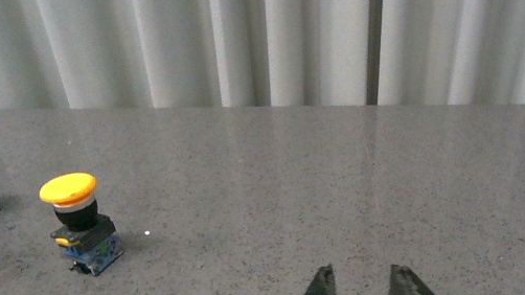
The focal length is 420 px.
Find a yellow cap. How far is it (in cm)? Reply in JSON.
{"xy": [70, 189], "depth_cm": 30.6}
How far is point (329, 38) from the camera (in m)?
0.658
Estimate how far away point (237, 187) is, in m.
0.451
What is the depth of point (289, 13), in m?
0.631
